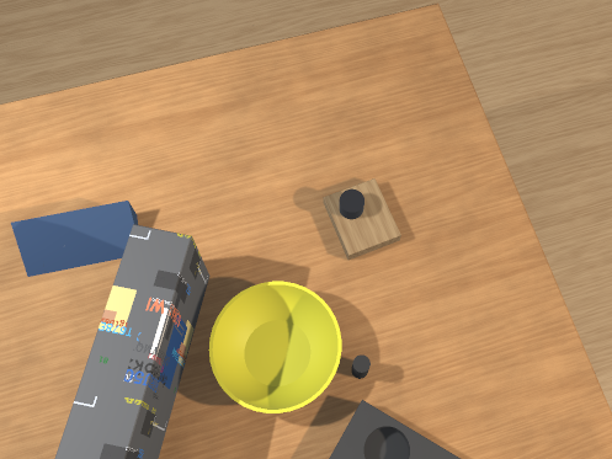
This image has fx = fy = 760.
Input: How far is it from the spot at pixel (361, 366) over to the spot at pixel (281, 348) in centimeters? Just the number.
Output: 8
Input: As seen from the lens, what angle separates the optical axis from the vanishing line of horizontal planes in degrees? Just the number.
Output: 70
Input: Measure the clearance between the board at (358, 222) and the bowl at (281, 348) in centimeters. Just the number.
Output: 6
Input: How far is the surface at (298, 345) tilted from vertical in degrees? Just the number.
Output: 90
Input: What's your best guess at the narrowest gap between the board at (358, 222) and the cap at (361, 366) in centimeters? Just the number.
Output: 9
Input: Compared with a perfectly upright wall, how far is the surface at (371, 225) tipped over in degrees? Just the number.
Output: 90
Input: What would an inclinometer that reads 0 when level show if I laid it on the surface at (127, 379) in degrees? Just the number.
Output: 0
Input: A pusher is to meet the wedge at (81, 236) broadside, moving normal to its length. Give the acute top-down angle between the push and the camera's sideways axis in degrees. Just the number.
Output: 81
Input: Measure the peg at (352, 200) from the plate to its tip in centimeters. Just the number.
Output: 2
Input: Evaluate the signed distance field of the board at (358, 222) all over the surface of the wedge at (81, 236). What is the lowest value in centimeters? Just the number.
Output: 17
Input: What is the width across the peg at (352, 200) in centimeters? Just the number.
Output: 2
